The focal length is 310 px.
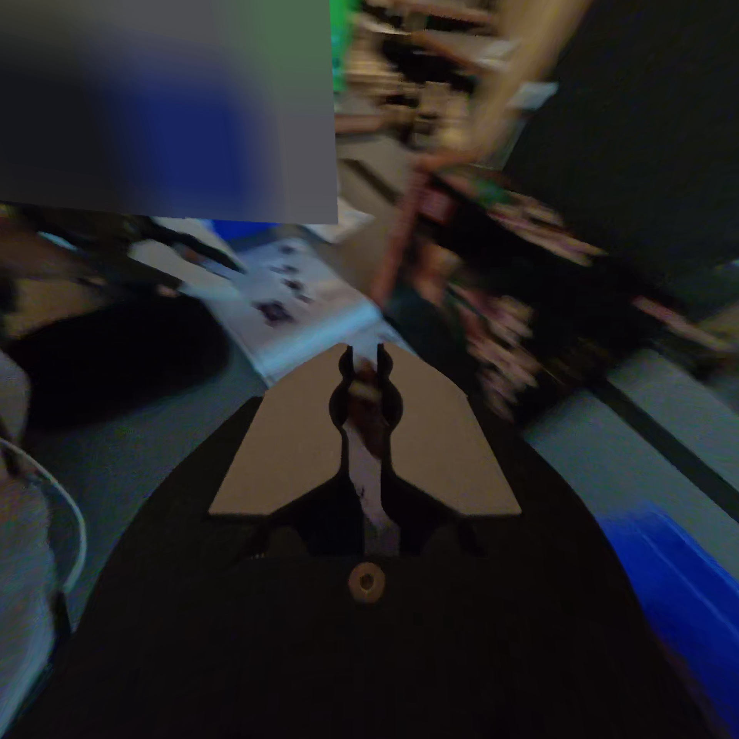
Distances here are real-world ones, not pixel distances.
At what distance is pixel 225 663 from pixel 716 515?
0.542m

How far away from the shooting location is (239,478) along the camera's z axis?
0.230 ft

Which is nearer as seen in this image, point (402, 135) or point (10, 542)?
point (10, 542)

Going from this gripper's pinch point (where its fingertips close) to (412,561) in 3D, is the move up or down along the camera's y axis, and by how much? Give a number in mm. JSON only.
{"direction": "down", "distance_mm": 43}

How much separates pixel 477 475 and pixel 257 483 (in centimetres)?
5.0

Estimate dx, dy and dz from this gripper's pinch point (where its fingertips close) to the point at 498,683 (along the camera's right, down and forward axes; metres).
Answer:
(0.018, 0.051, -0.103)

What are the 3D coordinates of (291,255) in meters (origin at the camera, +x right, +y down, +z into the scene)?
(-0.116, -0.170, 0.463)

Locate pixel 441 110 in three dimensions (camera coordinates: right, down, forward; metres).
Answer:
(0.545, -1.955, 2.342)

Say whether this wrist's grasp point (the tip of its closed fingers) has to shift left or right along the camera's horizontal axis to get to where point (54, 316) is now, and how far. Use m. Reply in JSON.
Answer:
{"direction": "left", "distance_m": 0.335}

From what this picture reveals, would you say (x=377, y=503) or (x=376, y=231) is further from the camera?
(x=376, y=231)

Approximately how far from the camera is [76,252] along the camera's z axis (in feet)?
0.740

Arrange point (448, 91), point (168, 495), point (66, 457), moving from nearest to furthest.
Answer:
point (168, 495) < point (66, 457) < point (448, 91)

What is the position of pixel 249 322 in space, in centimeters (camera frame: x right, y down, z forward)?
(-14.6, -5.7, 37.8)

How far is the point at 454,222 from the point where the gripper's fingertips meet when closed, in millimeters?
199

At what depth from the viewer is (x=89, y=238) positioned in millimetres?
221

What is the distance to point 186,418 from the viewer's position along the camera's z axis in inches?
11.80

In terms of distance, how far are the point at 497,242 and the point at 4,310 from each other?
17.75 inches

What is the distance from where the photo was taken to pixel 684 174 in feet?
0.810

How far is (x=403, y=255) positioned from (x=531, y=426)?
22.3cm

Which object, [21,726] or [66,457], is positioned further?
[66,457]

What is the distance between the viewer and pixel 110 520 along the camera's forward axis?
9.62 inches

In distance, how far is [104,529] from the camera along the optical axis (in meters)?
0.241

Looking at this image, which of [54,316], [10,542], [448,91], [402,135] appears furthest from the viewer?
[402,135]

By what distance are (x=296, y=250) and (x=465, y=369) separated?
1.022 ft

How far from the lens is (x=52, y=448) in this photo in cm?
26.3

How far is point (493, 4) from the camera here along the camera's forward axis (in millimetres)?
2283

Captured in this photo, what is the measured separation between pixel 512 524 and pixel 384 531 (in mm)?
247
